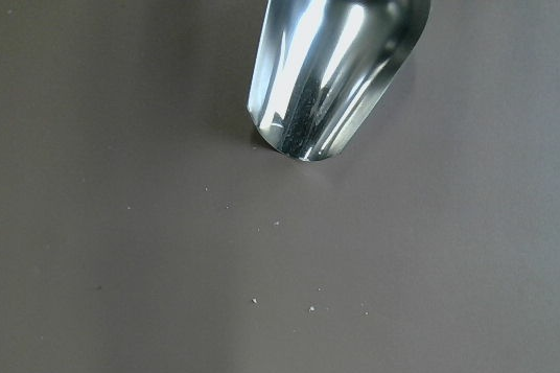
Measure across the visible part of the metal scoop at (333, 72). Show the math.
Physical size ≈ 8.4 cm
Edge pixels: (257, 57), (387, 84)
Size in pixels = sqrt((387 - 257)^2 + (84 - 57)^2) = 133 px
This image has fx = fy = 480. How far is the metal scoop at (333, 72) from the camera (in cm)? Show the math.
Depth = focal length * physical size / size in pixels = 480 * 8.4 / 133 = 30.3 cm
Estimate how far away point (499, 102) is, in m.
0.334
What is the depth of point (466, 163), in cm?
33.4
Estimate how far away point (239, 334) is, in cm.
33.2
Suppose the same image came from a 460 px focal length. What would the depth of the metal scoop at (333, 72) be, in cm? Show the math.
Depth = focal length * physical size / size in pixels = 460 * 8.4 / 133 = 29.1 cm
